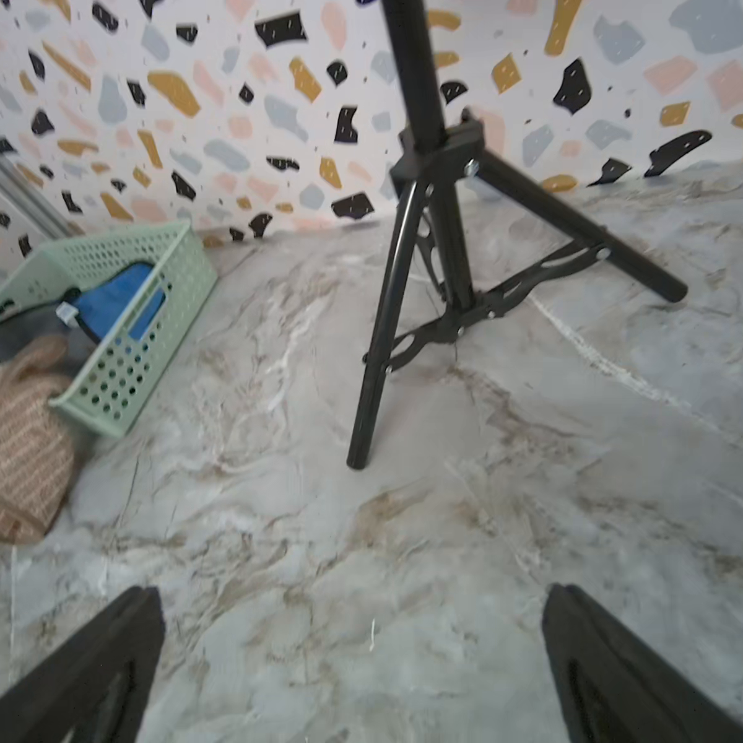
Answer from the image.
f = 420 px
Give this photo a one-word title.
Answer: Tripod
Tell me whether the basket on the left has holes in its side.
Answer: Yes, its side is perforated with holes.
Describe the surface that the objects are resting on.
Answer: They are on a grey, marble-patterned surface with brownish veins.
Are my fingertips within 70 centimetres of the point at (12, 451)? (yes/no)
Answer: yes
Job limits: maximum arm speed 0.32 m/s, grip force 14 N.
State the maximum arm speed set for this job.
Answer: 0.32 m/s
